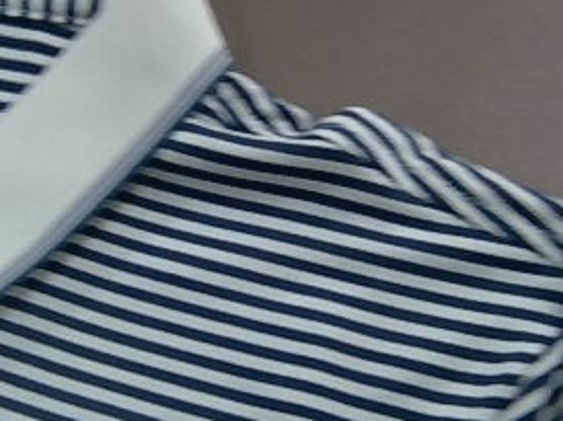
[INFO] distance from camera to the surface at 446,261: 24.2 cm.
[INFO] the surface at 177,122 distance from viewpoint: 25.5 cm.
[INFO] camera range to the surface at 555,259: 23.8 cm.
